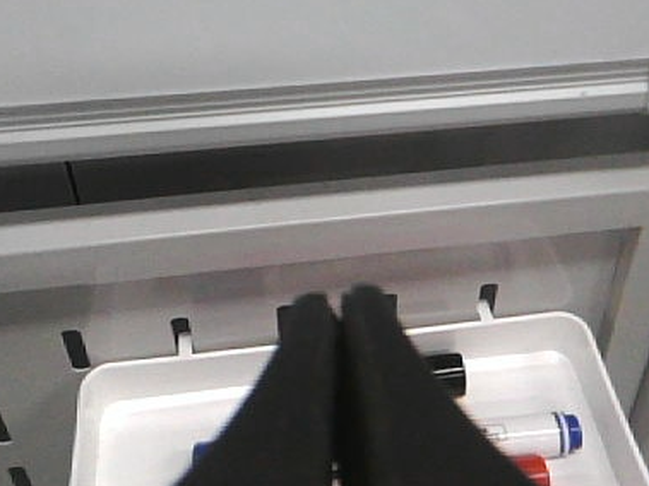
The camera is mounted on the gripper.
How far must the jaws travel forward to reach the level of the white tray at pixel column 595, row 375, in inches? Roughly 6.7 in ahead of the tips.
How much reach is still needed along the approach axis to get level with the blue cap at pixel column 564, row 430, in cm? The blue cap at pixel column 564, row 430 is 15.4 cm ahead.
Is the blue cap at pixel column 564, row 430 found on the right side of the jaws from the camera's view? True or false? true
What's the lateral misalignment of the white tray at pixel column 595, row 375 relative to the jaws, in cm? It's 9.9 cm to the right.
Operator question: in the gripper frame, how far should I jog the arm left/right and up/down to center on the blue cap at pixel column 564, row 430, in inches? Move the gripper 3.3 in to the right and 5.7 in down.
